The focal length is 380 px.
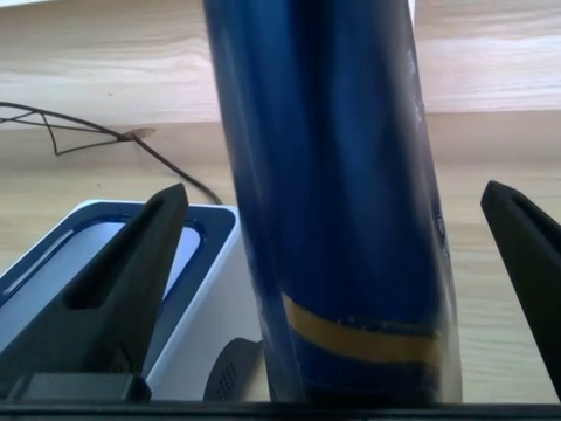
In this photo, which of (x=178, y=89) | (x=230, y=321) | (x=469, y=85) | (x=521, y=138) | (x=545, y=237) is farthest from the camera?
(x=178, y=89)

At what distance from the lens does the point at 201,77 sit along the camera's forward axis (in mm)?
466

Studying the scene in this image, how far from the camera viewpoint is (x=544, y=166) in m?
0.276

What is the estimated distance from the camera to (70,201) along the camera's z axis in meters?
0.355

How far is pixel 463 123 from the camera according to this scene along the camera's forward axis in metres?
0.364

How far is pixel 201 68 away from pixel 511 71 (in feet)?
1.100

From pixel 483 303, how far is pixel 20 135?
23.41 inches

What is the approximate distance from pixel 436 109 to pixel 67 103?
48.5 cm

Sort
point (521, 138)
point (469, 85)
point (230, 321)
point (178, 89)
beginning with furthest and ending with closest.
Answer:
point (178, 89), point (469, 85), point (521, 138), point (230, 321)

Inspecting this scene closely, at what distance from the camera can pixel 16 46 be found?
0.520 meters

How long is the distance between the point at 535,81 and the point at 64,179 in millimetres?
477

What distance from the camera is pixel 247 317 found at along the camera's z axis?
15.4 cm

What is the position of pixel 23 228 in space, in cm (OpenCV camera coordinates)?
(-20.7, 1.5, 32.5)

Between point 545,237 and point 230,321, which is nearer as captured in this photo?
point 545,237

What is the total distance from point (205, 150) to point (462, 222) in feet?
0.893

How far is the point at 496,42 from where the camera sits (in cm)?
34.4

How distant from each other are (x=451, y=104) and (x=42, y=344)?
40.9 centimetres

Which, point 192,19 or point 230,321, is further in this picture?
point 192,19

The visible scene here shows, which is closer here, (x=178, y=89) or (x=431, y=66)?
(x=431, y=66)

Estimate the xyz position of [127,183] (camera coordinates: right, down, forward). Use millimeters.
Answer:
(-142, -26, 371)

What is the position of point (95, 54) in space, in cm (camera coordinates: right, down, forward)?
(-22.9, -19.4, 49.2)

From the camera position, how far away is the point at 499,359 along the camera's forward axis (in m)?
0.155

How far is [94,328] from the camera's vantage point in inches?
2.94
